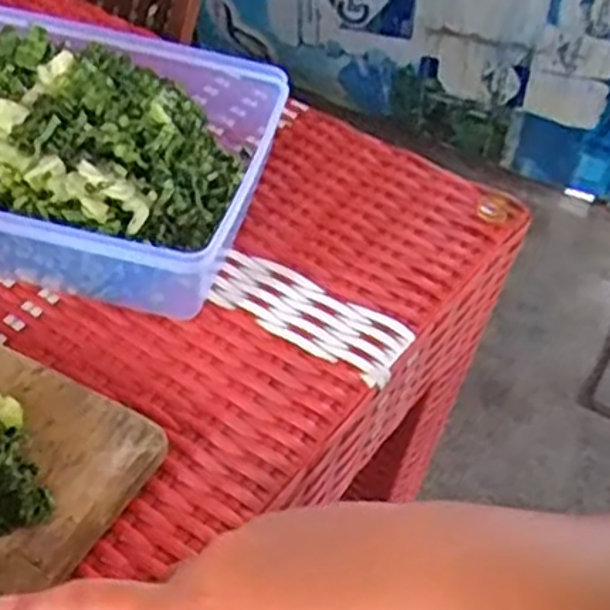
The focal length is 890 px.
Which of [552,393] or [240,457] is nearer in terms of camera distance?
[240,457]

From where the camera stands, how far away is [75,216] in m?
0.477

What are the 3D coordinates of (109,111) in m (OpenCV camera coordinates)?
(-0.107, -0.106, 0.490)

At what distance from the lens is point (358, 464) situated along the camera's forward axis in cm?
49.5

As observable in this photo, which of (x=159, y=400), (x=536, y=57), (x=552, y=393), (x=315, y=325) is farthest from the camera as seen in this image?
(x=536, y=57)

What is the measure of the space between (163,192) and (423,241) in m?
0.156

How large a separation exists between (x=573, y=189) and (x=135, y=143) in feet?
4.933

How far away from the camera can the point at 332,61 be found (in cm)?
183.1

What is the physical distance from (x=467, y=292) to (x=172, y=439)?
0.206 m

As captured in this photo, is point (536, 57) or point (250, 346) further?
point (536, 57)

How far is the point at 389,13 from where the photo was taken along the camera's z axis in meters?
1.733

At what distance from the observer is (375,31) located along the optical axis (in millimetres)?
1764

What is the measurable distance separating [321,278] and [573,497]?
0.904 metres

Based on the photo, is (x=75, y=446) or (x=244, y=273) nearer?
(x=75, y=446)

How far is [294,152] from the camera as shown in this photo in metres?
0.590

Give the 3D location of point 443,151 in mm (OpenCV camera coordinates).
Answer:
(275, -309, 1875)

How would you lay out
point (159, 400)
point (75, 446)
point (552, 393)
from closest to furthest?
point (75, 446)
point (159, 400)
point (552, 393)

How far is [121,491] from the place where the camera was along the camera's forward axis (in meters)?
0.377

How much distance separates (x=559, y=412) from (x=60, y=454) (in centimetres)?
120.2

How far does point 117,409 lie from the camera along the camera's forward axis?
0.405 m

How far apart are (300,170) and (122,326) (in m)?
0.173

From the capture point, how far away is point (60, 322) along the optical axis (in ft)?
1.513

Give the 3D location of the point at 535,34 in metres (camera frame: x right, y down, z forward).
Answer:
(0.409, -0.483, 1.702)
